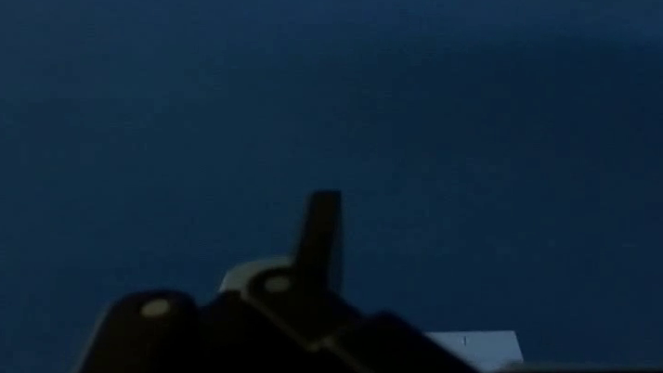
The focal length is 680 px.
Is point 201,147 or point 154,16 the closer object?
point 201,147

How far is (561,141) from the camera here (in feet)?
1.85

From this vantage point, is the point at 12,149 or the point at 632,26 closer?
the point at 12,149

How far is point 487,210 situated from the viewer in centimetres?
49.3

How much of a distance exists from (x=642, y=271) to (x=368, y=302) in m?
0.20

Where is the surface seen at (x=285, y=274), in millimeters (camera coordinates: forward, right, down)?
(120, -8, 15)

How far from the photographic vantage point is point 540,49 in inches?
26.69

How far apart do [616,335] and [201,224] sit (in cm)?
27.5

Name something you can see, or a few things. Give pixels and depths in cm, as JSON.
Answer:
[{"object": "switch", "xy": [483, 349], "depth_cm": 40.1}]

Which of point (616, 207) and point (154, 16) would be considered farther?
point (154, 16)

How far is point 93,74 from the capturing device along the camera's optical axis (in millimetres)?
569

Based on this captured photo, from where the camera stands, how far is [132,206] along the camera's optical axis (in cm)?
46.8

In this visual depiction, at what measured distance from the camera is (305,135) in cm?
53.6

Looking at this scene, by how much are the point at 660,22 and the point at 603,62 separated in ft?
0.49

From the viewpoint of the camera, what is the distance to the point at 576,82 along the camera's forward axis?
2.090 feet

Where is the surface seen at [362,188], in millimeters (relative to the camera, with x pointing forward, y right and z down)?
(498, 23, 1)

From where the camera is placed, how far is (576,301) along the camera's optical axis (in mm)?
438

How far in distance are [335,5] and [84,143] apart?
0.30 metres
